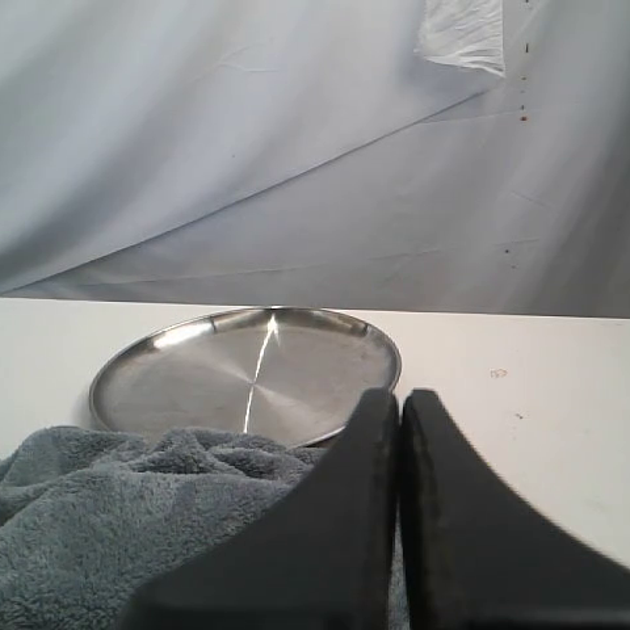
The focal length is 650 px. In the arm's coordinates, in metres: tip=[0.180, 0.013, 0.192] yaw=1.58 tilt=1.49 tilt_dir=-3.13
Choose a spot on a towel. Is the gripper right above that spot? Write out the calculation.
Towel: pixel (84, 515)
Spot straight below the gripper: below the picture
Offset right in the picture ≈ -0.141 m
Offset up in the picture ≈ 0.131 m
Picture right, in the arm's axes = (cos(yaw), sin(yaw)) = (cos(1.58), sin(1.58)) = (-0.009, 1.000)
Picture up, in the arm's axes = (-sin(yaw), cos(yaw)) = (-1.000, -0.009)
Move = offset right × picture right + offset up × picture up = -0.141 × (-0.009, 1.000) + 0.131 × (-1.000, -0.009) = (-0.130, -0.142) m
New position = tip + move = (0.180, 0.013) + (-0.130, -0.142) = (0.050, -0.129) m
Length of the move = √((-0.130)² + (-0.142)²) = 0.193 m
Lined up (within 0.02 m)? 0.193 ≥ 0.02, so no
